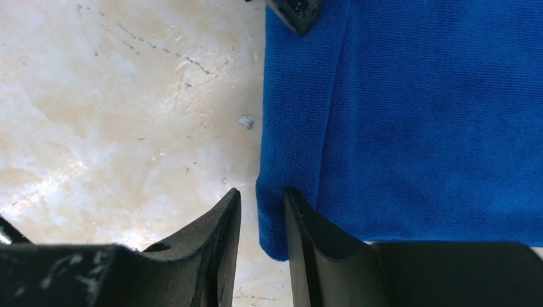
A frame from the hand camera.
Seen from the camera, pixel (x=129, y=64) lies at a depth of 0.141 metres.
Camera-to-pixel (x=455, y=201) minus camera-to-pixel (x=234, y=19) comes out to 0.021 metres.
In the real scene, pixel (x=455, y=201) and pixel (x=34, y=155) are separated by 0.243 metres, point to point.
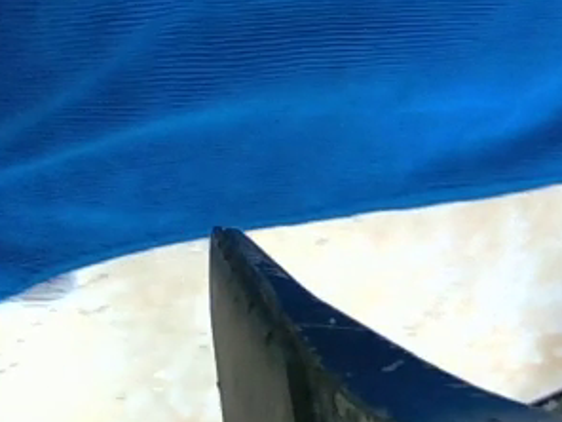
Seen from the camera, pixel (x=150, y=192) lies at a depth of 0.204 metres.
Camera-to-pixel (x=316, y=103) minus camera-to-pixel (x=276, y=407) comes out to 0.115 metres.
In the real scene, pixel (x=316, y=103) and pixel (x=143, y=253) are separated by 0.063 metres, point to point.
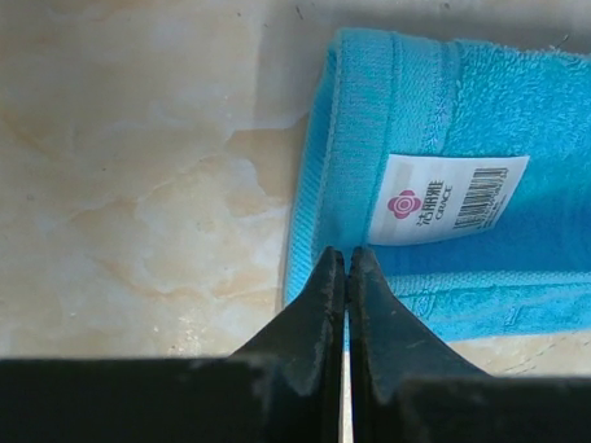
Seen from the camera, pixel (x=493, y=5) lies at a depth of 0.166 metres.
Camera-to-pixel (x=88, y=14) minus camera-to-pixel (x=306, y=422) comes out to 0.101 metres.
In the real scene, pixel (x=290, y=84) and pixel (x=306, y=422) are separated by 0.133 metres, point to point.
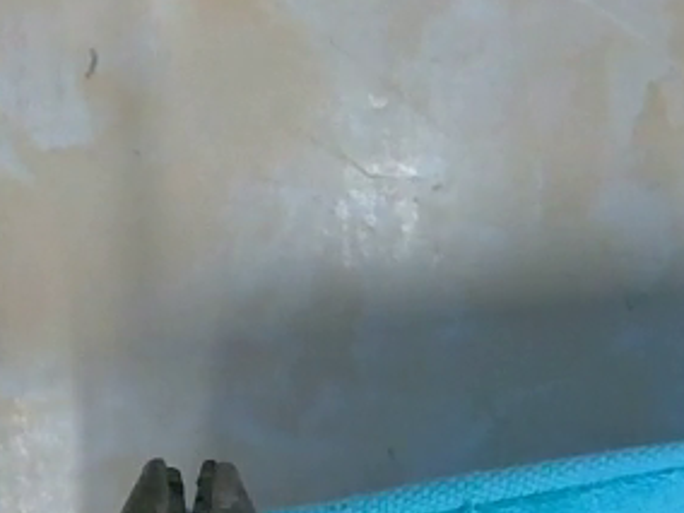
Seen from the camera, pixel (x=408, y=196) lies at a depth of 0.214 metres.
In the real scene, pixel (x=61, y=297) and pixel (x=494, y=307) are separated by 0.091 metres, point to point.
